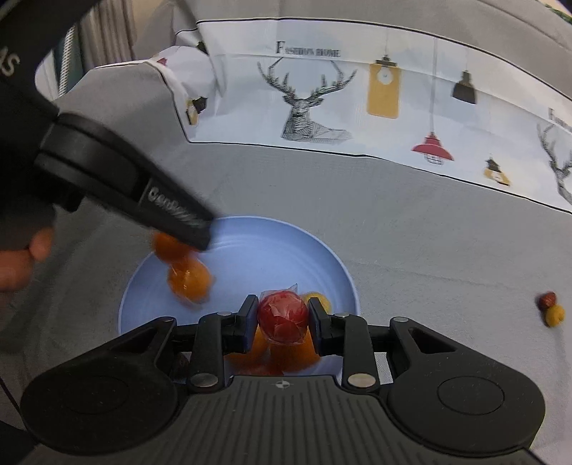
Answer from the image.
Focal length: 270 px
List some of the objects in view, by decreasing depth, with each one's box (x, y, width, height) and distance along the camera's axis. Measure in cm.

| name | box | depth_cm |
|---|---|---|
| blue plate | [118, 216, 242, 159] | 25.5 |
| orange fruit | [167, 256, 46, 47] | 20.6 |
| orange fruit | [226, 328, 42, 44] | 17.5 |
| orange fruit | [270, 332, 50, 40] | 16.8 |

